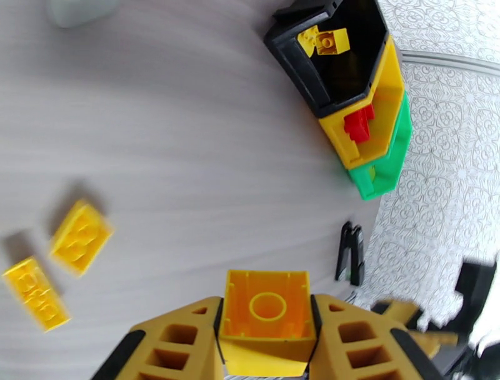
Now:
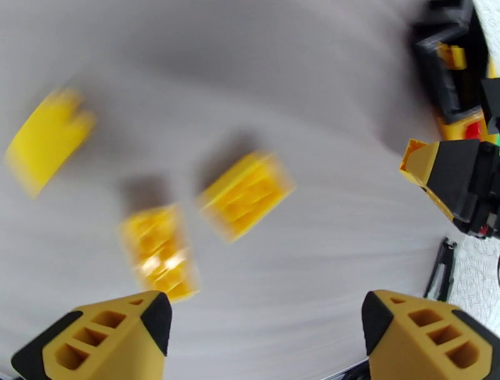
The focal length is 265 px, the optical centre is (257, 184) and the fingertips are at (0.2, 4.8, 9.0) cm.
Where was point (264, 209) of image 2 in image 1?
[96, 249]
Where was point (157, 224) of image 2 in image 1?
[25, 270]
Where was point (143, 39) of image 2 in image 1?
out of view
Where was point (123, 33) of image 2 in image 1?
out of view
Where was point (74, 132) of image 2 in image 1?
out of view
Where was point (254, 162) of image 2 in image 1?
[77, 211]
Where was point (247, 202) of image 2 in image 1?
[80, 245]
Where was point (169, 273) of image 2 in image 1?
[45, 307]
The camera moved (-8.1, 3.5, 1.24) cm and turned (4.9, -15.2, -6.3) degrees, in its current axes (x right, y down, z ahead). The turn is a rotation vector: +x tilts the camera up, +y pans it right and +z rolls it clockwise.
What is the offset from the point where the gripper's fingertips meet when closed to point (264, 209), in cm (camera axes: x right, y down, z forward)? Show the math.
Match in image 1: (96, 249)
Lens distortion: too large to triangulate
Estimated depth ≈ 16.8 cm
Right of the camera = (x - centre x) * depth / focal length = (264 - 257) * 16.8 / 265 = 0.4 cm
Down from the camera = (y - centre y) * depth / focal length = (209 - 184) * 16.8 / 265 = 1.6 cm
From the fingertips = (right, down, depth) - fingertips = (0.4, 1.6, 16.8) - (0.2, 4.8, 9.0) = (0.2, -3.2, 7.8) cm
Between the fingers? no
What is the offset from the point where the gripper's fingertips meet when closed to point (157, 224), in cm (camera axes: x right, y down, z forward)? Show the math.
Match in image 1: (25, 270)
Lens distortion: too large to triangulate
Estimated depth ≈ 13.8 cm
Right of the camera ≈ -5.6 cm
Down from the camera ≈ 2.2 cm
From the fingertips = (right, down, depth) - fingertips = (-5.6, 2.2, 13.8) - (0.2, 4.8, 9.0) = (-5.8, -2.6, 4.8) cm
Between the fingers? no
